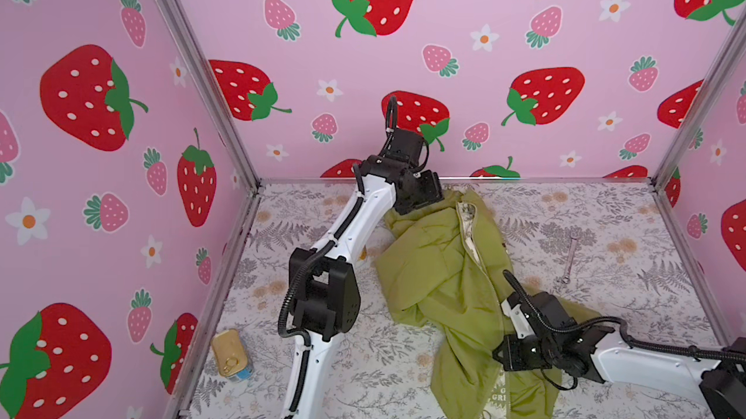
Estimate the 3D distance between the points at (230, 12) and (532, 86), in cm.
69.5
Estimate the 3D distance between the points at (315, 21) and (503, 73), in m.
0.440
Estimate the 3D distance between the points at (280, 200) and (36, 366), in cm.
66.7
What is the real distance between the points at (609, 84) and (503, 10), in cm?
33.4
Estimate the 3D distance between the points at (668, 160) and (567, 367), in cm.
80.8
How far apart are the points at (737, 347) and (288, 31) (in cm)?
98.2
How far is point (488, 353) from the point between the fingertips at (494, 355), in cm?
1.4
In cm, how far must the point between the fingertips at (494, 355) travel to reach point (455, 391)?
11.3
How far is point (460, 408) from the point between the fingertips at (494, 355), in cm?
12.9
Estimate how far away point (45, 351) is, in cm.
61.1
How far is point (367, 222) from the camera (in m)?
0.675
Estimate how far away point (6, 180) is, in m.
0.555
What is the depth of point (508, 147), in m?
1.190
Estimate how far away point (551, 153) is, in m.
1.208
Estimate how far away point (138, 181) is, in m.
0.811
